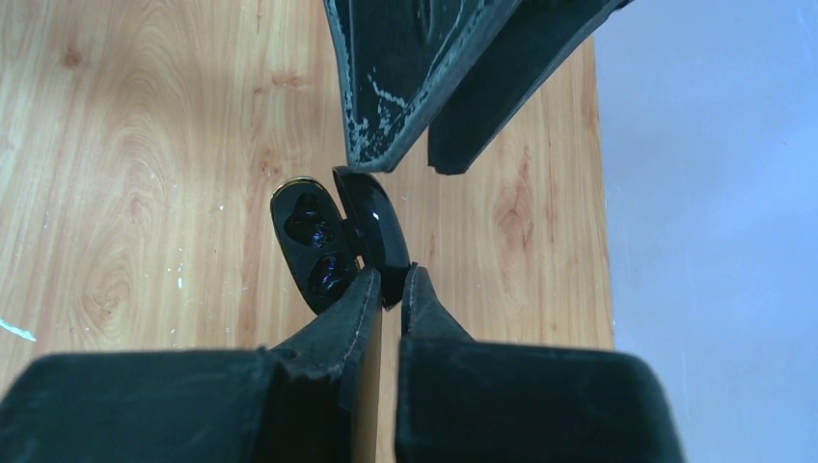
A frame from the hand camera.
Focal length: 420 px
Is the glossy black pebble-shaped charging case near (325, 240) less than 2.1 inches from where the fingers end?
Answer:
Yes.
